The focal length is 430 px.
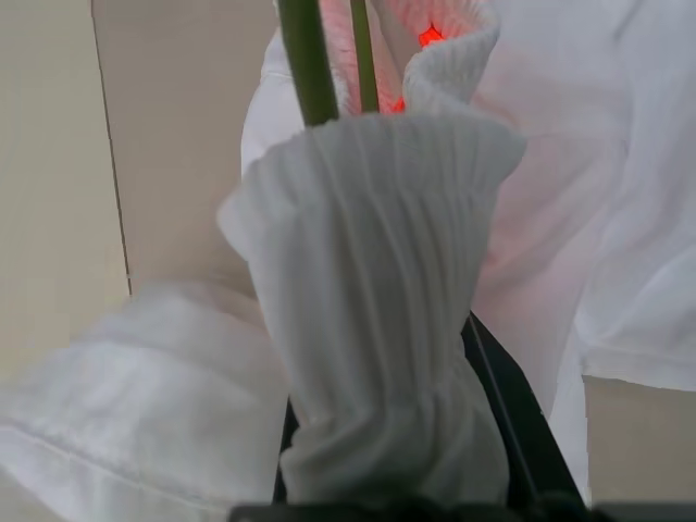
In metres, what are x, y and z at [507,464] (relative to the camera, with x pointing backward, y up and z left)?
(-0.061, -0.029, -0.023)

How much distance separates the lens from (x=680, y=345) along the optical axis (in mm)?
154

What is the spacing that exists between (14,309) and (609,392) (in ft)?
1.11

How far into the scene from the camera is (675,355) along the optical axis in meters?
0.15

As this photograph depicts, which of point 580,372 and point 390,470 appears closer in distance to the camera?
point 390,470

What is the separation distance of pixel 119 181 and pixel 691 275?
27.5cm

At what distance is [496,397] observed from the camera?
2.59 inches

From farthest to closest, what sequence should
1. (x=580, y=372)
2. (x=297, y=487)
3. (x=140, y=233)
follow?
(x=140, y=233)
(x=580, y=372)
(x=297, y=487)

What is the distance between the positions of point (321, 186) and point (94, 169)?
0.850 ft

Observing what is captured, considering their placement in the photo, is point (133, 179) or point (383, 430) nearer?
point (383, 430)

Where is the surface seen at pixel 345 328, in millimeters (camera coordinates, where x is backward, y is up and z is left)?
(-61, -10, 0)

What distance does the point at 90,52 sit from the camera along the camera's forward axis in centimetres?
28.0

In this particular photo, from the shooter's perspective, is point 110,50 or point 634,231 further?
point 110,50

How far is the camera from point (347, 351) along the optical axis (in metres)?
0.06

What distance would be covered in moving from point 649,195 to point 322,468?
160 millimetres

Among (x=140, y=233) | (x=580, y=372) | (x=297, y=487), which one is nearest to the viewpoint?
(x=297, y=487)

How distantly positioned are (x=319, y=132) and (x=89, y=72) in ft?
0.96

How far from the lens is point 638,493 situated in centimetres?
15.1

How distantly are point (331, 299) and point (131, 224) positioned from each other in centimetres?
21.1

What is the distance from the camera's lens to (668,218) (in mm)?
150

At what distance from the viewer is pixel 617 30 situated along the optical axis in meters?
0.18

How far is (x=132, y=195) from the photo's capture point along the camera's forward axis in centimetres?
23.8

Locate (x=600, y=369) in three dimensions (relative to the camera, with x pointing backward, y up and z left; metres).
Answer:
(-0.144, -0.036, -0.086)
